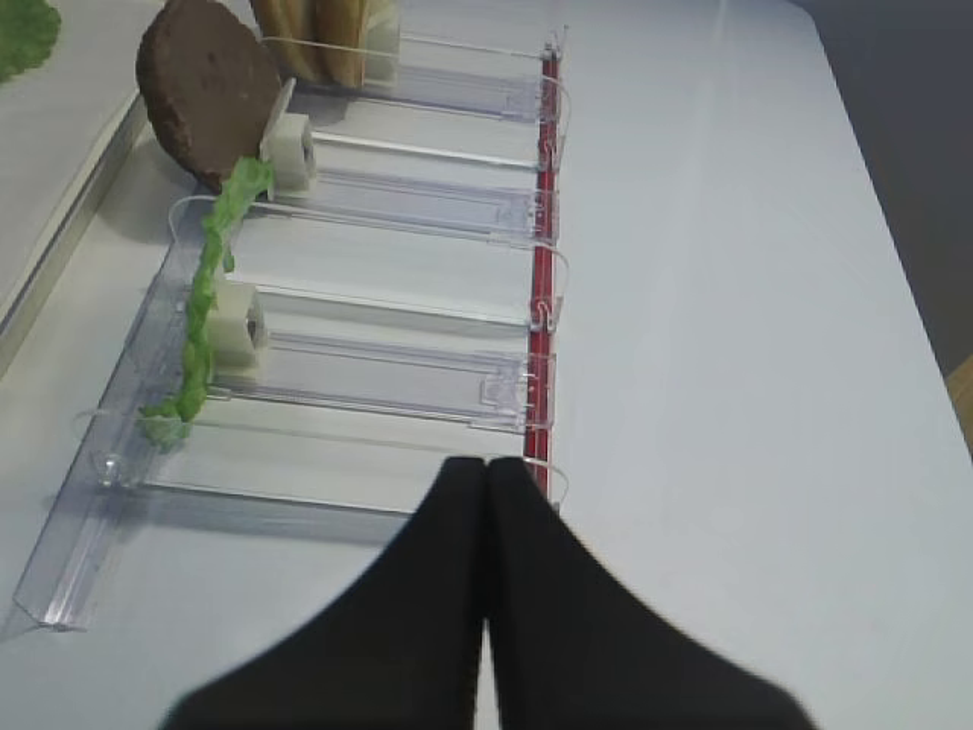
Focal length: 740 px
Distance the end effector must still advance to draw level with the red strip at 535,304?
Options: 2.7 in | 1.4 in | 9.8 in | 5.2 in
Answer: 9.8 in
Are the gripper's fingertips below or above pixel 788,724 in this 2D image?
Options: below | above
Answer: above
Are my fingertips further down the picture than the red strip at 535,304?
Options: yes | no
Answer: yes
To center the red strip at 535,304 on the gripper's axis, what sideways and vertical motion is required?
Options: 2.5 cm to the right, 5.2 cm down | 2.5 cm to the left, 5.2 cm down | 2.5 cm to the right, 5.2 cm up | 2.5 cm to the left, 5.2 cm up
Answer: 2.5 cm to the right, 5.2 cm down
